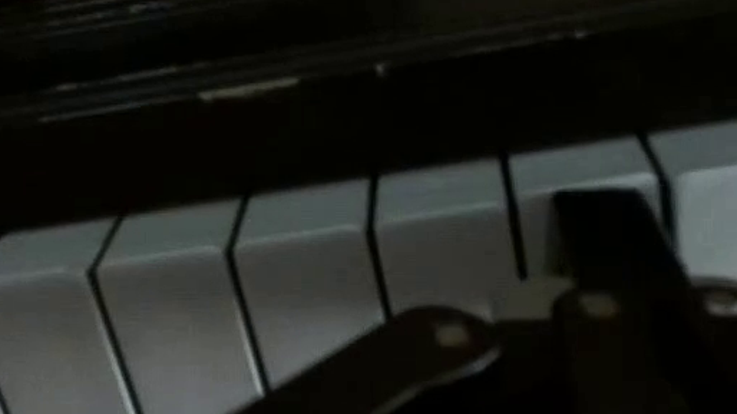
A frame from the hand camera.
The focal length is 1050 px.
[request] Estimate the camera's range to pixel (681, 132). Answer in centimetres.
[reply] Roughly 17.7 centimetres.
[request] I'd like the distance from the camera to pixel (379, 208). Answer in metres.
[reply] The camera is 0.175 metres from pixel (379, 208).
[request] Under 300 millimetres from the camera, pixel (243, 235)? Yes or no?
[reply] yes
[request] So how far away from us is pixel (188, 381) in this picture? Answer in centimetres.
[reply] The depth is 18.4 centimetres.
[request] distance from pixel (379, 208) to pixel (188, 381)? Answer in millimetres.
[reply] Estimated: 45 millimetres.
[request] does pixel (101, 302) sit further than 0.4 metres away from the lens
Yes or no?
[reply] no
